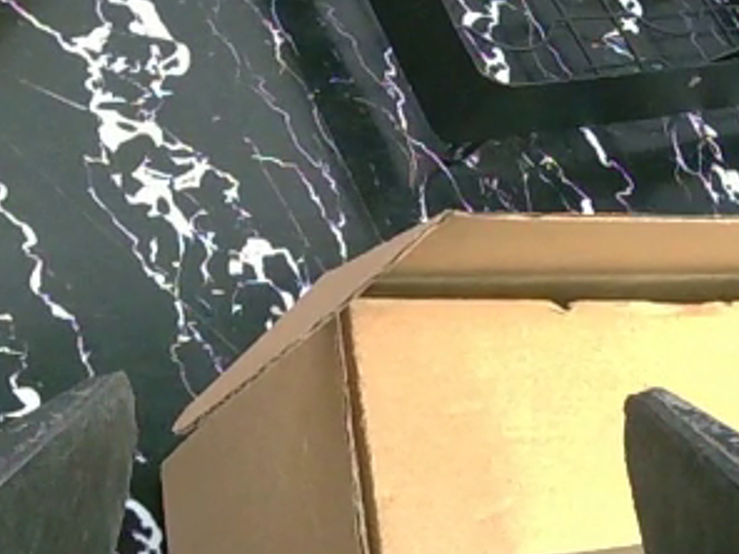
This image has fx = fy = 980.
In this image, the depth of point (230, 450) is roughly 286 mm.
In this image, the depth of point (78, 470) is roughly 124 mm.
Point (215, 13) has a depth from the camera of 493 mm.
